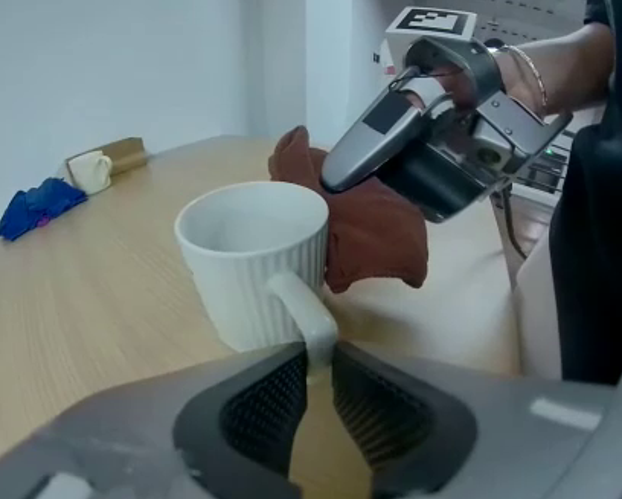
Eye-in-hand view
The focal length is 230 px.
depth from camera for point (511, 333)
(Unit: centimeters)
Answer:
Close to 16.6 centimeters.
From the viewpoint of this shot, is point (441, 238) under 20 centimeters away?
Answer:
nope
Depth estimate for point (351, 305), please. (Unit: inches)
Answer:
The camera is 7.9 inches from point (351, 305).
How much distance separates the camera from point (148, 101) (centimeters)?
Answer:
About 56.8 centimeters.
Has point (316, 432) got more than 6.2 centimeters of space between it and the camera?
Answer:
yep
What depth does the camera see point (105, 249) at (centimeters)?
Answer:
I'd estimate 25.4 centimeters.
